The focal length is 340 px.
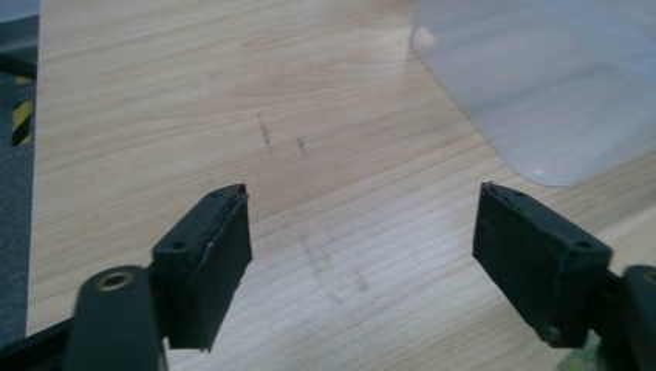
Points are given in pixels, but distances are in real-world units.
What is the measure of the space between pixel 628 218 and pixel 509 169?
0.07 m

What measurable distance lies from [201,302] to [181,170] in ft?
0.53

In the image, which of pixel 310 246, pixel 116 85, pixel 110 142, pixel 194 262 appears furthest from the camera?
pixel 116 85

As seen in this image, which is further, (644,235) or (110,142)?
(110,142)

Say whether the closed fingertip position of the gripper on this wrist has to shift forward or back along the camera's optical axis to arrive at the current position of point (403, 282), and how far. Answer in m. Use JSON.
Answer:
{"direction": "forward", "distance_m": 0.064}

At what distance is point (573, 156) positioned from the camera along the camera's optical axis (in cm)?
19.1

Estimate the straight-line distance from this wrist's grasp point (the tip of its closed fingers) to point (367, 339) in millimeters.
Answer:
85

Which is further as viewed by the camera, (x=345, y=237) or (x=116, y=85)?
(x=116, y=85)

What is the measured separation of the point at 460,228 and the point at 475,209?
0.02m

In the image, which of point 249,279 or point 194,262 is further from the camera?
point 249,279

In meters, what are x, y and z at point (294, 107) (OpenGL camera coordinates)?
(-0.023, 0.056, -0.241)

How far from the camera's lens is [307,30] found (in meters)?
0.29

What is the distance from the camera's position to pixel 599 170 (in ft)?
0.68

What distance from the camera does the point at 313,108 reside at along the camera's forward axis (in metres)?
0.24

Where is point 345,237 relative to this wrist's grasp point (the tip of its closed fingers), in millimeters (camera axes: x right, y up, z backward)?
(0, -23, -78)

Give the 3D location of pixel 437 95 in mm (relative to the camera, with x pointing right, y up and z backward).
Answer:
(82, 67, -248)

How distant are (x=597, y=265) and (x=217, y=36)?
11.77 inches

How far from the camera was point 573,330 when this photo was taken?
0.233ft

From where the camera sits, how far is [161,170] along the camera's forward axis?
0.21 meters

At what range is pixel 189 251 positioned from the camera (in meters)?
0.07

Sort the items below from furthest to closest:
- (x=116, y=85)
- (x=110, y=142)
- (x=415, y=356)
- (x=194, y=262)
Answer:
(x=116, y=85), (x=110, y=142), (x=415, y=356), (x=194, y=262)

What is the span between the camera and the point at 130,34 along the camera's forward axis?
28.7 cm

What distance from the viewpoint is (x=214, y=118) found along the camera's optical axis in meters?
0.24

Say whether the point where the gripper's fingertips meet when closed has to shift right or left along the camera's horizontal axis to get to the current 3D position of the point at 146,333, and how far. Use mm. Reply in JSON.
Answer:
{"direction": "left", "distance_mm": 39}

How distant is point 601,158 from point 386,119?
0.13 metres

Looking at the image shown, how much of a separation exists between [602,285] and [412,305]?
0.11m

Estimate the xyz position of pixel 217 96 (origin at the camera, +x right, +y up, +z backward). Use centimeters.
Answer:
(-8.1, 6.5, -24.7)
